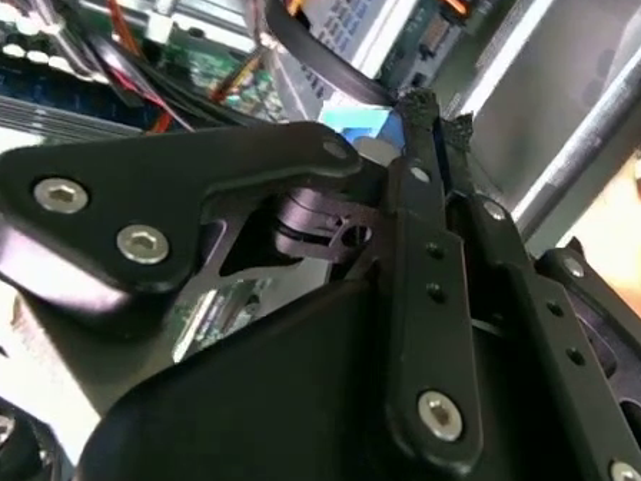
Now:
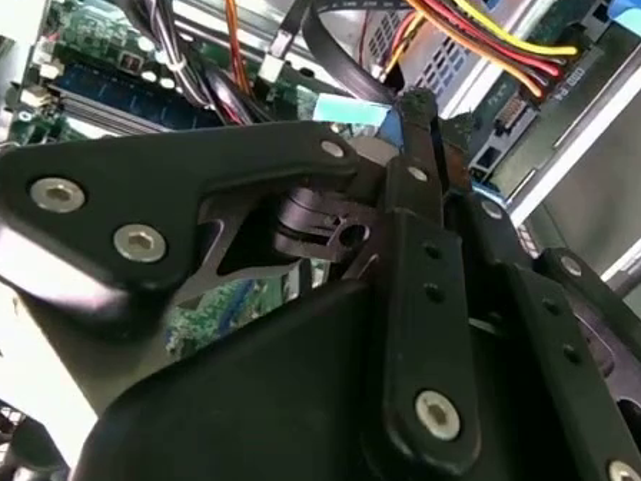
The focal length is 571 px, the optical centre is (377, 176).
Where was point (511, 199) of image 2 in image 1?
hidden
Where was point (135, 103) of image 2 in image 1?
[2, 83]
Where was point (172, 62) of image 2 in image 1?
[48, 24]
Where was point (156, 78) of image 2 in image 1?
[23, 51]
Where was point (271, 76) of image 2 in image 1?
[161, 38]
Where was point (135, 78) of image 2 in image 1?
out of view
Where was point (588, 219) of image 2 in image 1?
[505, 144]
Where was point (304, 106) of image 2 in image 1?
[198, 69]
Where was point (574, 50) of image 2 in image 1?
out of view
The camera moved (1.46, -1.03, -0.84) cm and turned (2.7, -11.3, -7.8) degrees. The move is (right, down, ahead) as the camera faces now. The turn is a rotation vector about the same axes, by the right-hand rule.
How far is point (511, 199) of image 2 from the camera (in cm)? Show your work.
Same point in image 1: hidden, so can't triangulate
Depth ≈ 19.7 cm
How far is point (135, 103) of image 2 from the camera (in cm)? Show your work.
Same point in image 1: (2, 83)
Lens distortion: too large to triangulate
Depth ≈ 28.1 cm
